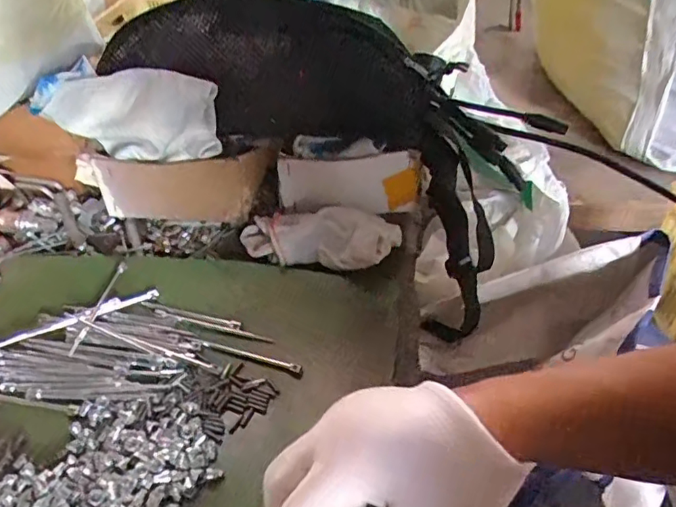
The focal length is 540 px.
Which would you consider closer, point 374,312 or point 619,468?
point 619,468

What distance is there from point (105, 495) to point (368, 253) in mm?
236

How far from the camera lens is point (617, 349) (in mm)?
486

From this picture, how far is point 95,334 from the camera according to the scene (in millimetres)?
374

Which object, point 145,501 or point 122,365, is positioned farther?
point 122,365

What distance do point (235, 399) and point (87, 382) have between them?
98mm

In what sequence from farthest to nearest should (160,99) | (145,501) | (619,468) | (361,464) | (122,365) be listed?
(160,99)
(122,365)
(619,468)
(145,501)
(361,464)

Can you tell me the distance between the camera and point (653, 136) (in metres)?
1.210

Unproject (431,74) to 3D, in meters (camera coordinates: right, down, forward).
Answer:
(0.074, -0.143, 0.425)

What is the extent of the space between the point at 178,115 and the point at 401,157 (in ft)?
0.602

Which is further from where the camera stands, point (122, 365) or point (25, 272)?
point (25, 272)

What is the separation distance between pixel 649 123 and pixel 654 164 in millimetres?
119

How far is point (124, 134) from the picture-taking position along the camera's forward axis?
16.44 inches

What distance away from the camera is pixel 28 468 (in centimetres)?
30.7

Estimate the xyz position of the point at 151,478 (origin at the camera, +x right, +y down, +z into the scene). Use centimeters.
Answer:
(-10.5, 12.6, 30.1)

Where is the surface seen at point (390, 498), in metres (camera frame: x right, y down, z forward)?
(0.024, 0.109, 0.239)

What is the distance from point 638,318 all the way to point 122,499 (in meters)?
0.443

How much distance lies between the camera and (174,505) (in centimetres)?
29.1

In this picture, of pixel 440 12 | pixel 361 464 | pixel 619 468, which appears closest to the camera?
pixel 361 464

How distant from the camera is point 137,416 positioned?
0.330 m

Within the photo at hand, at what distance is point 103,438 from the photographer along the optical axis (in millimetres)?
319

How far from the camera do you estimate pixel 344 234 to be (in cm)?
42.5

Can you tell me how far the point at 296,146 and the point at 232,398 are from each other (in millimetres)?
213
